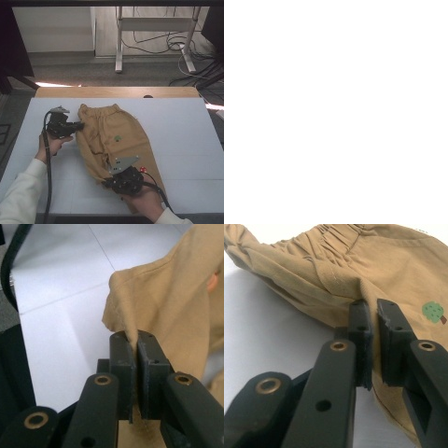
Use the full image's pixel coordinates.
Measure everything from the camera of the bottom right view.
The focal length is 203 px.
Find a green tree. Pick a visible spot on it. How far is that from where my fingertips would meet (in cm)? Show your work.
Where the fingertips would meet: at (366, 327), depth: about 10.8 cm
Green tree: at (432, 311), depth: about 22.8 cm
Forward = object depth - fingertip depth = 22.8 - 10.8 = 12.0 cm
Right of the fingertips: about 8.0 cm
Down from the fingertips: about -2.3 cm
Straight-line distance = sqrt(forward^2 + right^2 + down^2) = sqrt(12.0^2 + 8.0^2 + (-2.3)^2) = 14.6 cm
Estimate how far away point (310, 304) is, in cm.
15.9
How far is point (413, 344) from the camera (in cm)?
8.1
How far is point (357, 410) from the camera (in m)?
0.158
